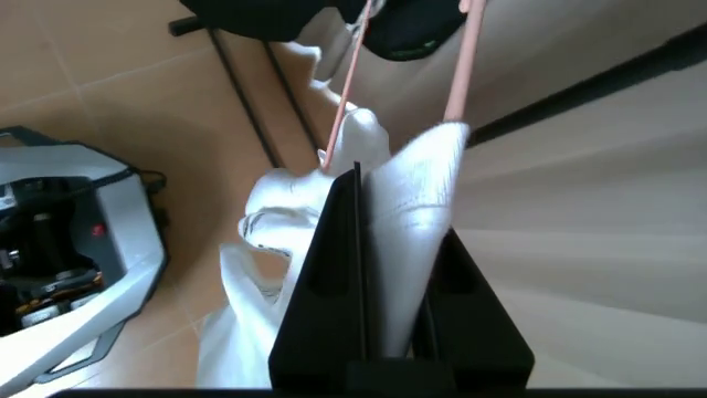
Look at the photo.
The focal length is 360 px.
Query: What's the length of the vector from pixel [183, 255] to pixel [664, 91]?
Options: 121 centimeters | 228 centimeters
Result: 121 centimeters
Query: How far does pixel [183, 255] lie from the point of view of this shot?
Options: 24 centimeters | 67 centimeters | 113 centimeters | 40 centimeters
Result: 113 centimeters
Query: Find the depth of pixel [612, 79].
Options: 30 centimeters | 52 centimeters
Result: 30 centimeters
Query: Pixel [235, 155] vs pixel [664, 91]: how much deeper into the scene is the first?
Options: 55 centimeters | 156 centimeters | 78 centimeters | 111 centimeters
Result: 78 centimeters
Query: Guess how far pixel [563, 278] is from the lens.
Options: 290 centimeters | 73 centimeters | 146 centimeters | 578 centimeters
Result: 73 centimeters
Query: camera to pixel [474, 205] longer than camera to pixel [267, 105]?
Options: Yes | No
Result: No
